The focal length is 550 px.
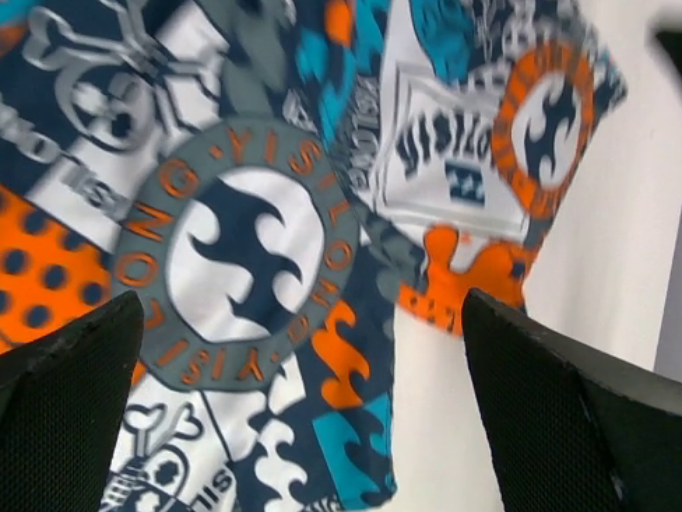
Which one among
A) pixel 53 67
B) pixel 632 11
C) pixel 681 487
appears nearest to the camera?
pixel 681 487

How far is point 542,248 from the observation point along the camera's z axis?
0.516 metres

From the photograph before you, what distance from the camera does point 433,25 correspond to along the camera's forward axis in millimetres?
373

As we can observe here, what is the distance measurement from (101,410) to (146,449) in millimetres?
200

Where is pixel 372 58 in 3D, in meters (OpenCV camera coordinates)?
(0.019, -0.127, 0.342)

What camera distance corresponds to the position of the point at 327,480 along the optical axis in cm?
37.6

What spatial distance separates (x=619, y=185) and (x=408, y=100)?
13.70 inches

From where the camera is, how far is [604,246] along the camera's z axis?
59.7 cm

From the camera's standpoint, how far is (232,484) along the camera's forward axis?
0.329m

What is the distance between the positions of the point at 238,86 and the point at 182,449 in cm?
20.5

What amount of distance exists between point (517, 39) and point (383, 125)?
0.159 metres

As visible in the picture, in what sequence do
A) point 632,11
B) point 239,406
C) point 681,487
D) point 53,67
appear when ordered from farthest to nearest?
point 632,11 > point 239,406 > point 53,67 > point 681,487

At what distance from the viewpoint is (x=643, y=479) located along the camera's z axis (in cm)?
7.2

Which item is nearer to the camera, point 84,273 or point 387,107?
point 84,273

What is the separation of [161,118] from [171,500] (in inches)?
8.46

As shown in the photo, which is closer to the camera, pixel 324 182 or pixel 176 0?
pixel 176 0

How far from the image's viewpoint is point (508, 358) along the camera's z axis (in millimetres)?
116

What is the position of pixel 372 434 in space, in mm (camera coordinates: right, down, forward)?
(20, 120, 375)

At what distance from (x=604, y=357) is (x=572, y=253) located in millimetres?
494

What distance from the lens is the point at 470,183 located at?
1.371 ft

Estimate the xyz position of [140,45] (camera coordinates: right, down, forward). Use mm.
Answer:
(-96, -101, 247)

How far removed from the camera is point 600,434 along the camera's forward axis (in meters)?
0.081

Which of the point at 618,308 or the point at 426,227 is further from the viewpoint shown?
the point at 618,308
